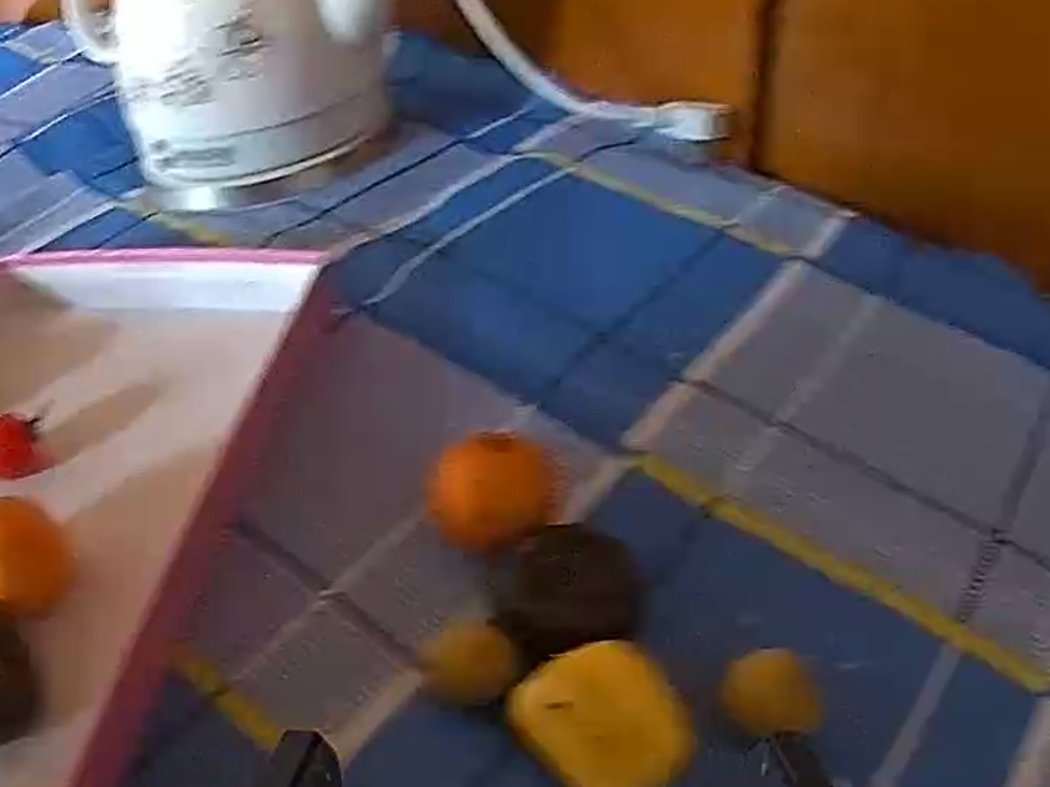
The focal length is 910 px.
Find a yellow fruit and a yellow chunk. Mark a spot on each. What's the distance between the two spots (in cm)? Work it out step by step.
Yellow fruit: at (768, 690), depth ≈ 24.4 cm
Yellow chunk: at (597, 711), depth ≈ 23.4 cm
Difference across the image ≈ 4.9 cm
Depth difference = 24.4 - 23.4 = 1.0 cm
Distance = √(difference across the image² + depth difference²) = √(4.9² + 1.0²) = 5.0 cm
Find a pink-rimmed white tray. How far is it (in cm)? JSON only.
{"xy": [156, 365], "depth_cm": 35.7}
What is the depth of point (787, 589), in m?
0.288
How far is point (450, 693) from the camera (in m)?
0.255
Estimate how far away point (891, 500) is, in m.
0.312
